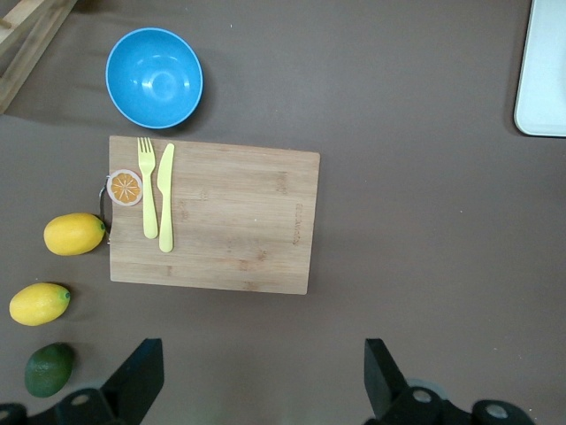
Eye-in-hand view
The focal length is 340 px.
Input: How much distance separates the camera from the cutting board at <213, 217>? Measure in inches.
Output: 21.8
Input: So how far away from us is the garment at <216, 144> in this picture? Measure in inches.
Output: not in this picture
